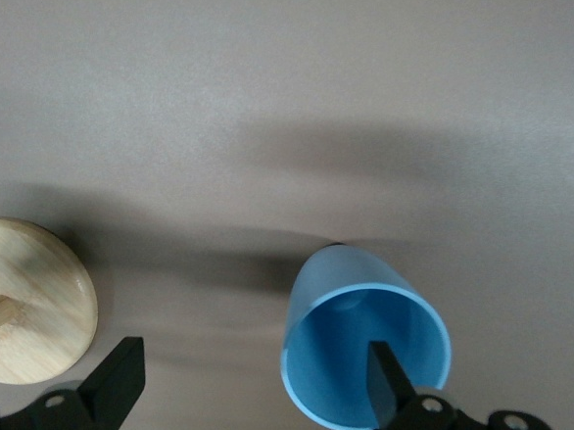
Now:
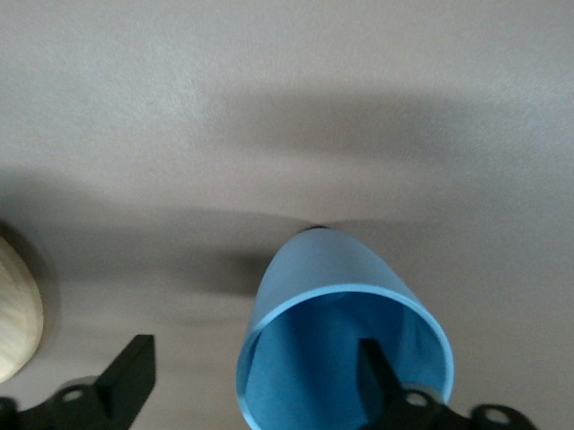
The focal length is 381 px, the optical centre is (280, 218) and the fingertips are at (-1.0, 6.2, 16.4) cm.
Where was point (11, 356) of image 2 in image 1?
[69, 350]
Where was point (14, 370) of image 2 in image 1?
[70, 364]
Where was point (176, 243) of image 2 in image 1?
[216, 254]
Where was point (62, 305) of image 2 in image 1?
[114, 307]
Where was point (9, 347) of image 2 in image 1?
[69, 342]
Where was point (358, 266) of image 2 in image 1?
[376, 273]
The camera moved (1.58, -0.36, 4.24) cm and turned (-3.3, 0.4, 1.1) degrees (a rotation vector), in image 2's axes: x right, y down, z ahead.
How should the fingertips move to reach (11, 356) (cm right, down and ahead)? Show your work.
Match in image 1: (69, 350)
Lens distortion: small
Corrected for the turn = (69, 350) rotated by (3.3, -0.4, -1.1) degrees = (72, 330)
Parallax in x = 72 - 11 = 61 px
Pixels from centre = 72 - 280 = -208 px
Depth = (focal length × move right - pixels from centre × move ahead) / parallax = (381 × 1.58 - (-208) × 4.24) / 61 = (601.98 - (-881.92)) / 61 = 1483.9 / 61 = 24.3 cm
Right of the camera ≈ -17.4 cm
Down from the camera ≈ 8.9 cm
Offset = (right, down, depth) - fingertips = (-17.4, 8.9, 24.3) - (-1.0, 6.2, 16.4) = (-16.4, 2.7, 7.9) cm
Would the fingertips close on that exact spot? no
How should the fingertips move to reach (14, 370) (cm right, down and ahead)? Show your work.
Match in image 1: (70, 364)
Lens distortion: small
Corrected for the turn = (70, 364) rotated by (3.3, -0.4, -1.1) degrees = (73, 344)
Parallax in x = 73 - 14 = 59 px
Pixels from centre = 73 - 280 = -207 px
Depth = (focal length × move right - pixels from centre × move ahead) / parallax = (381 × 1.58 - (-207) × 4.24) / 59 = (601.98 - (-877.68)) / 59 = 1479.66 / 59 = 25.1 cm
Right of the camera ≈ -17.8 cm
Down from the camera ≈ 10.2 cm
Offset = (right, down, depth) - fingertips = (-17.8, 10.2, 25.1) - (-1.0, 6.2, 16.4) = (-16.8, 4.0, 8.7) cm
Would the fingertips close on that exact spot? no
